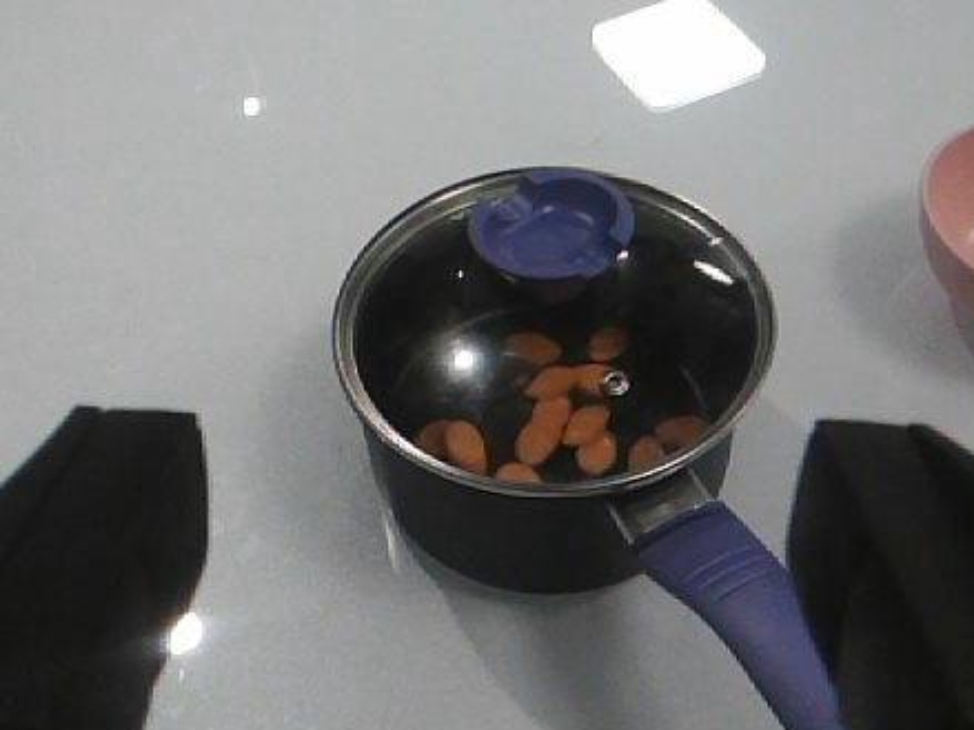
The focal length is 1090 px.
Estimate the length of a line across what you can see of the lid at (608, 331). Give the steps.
Physical size ≈ 16.7 cm
Endpoints: (336, 331), (773, 331)
Apparent size = 773 - 336 = 437 px
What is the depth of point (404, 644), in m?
0.424
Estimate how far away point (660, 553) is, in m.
0.362
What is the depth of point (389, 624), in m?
0.430
